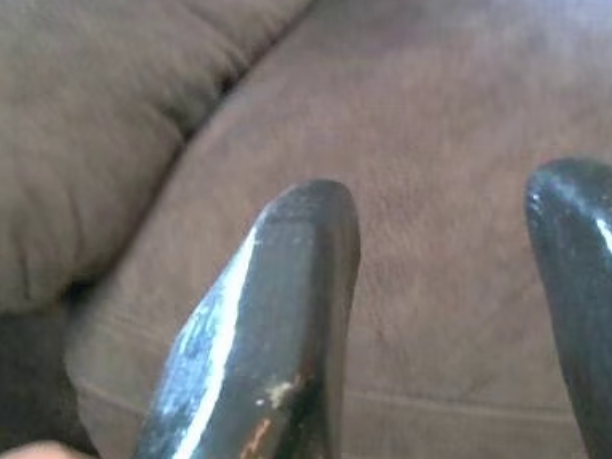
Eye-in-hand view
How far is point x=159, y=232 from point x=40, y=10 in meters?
The vector from point x=159, y=232 to point x=40, y=10 has a length of 0.132 metres.
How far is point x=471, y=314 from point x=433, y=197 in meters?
The vector from point x=471, y=314 to point x=433, y=197 has a length of 0.057 metres.
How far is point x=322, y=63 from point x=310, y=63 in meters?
The vector from point x=322, y=63 to point x=310, y=63 has a length of 0.011 metres.
